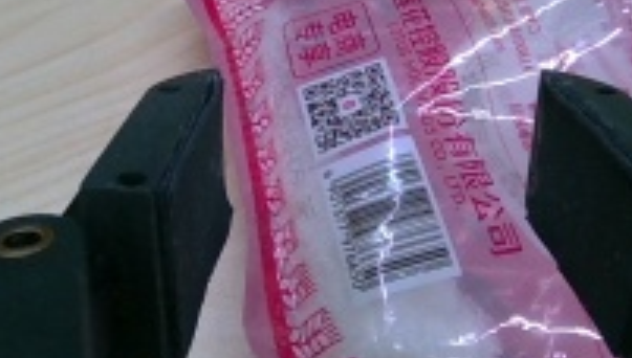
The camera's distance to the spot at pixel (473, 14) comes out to 0.181 meters.
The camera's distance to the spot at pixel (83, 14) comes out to 0.232 meters.
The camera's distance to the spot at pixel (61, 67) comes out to 0.218 meters.
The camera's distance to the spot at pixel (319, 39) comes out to 0.187 meters.
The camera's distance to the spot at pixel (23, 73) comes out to 0.218 meters.
